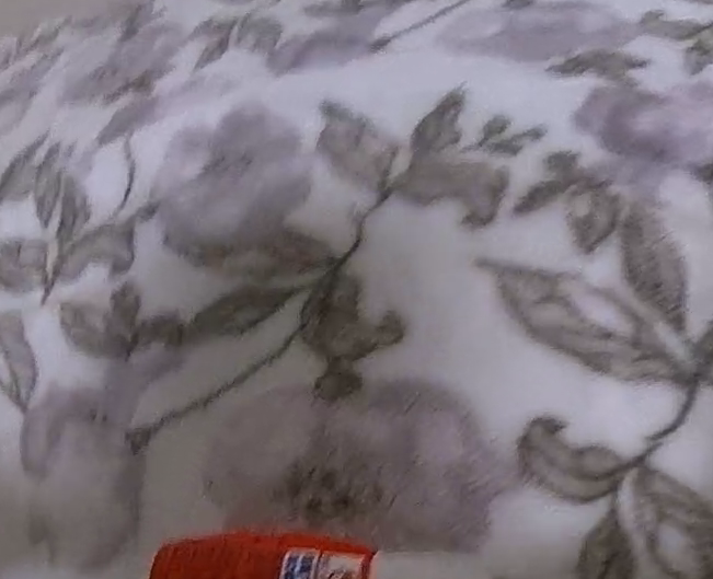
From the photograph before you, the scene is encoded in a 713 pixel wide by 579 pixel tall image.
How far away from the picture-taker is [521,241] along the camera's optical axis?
18.8 cm

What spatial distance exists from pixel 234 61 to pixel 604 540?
25.2cm

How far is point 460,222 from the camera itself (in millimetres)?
197

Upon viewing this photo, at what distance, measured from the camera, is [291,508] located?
0.518 feet

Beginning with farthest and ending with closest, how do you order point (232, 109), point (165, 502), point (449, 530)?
1. point (232, 109)
2. point (165, 502)
3. point (449, 530)

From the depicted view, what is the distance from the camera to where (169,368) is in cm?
19.5

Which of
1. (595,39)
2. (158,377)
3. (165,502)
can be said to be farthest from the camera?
(595,39)

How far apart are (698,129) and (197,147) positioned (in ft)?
0.594

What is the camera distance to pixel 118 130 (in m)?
0.288

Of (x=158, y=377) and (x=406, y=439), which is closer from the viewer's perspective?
(x=406, y=439)

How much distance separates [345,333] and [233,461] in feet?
0.151

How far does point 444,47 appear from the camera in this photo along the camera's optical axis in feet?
0.838

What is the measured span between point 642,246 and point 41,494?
189 millimetres

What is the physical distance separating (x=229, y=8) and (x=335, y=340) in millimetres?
231

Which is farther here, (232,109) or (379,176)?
(232,109)

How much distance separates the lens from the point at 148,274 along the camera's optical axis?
0.221 m

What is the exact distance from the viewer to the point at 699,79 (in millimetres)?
214

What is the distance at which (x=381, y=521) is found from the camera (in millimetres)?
150

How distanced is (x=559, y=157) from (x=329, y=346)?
94 millimetres

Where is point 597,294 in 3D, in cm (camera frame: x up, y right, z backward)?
(0.0, 6.3, -17.1)

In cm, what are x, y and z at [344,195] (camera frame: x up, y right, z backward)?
(3.1, -0.4, -21.7)

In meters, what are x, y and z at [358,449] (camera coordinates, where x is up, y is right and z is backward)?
(-0.039, 0.000, -0.163)
